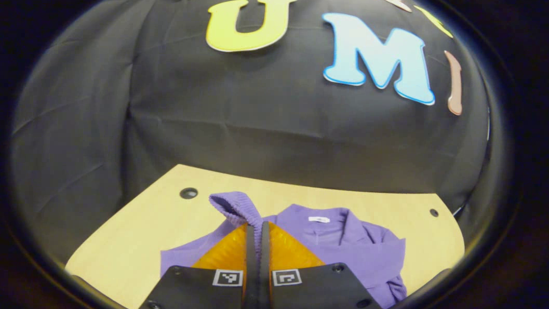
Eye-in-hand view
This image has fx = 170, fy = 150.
Between the spot at column 160, row 81 and the tabletop at column 143, row 243, the one lying at greater depth is the spot at column 160, row 81.
The distance separating the spot at column 160, row 81 and the spot at column 309, row 266 is roughly eighty-two centimetres.
Between the spot at column 375, row 151 and the spot at column 309, row 266, the more distant from the lens is the spot at column 375, row 151.
The segment joining the tabletop at column 143, row 243 and the spot at column 177, row 125 has a length of fifty-four centimetres.
The estimated depth of the spot at column 319, row 200 from the camera is fifty centimetres.
Ranking the spot at column 332, row 119 and the spot at column 174, row 230 by depth, the farther comes out as the spot at column 332, row 119.
